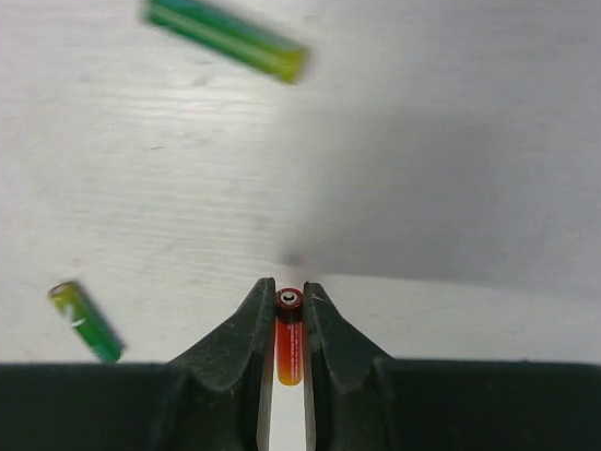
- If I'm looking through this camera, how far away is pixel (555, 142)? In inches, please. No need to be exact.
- 5 inches
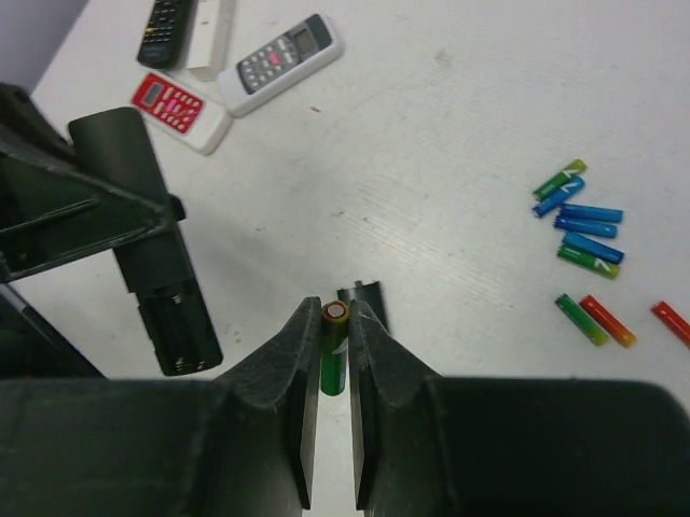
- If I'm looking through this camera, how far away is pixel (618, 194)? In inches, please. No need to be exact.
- 13 inches
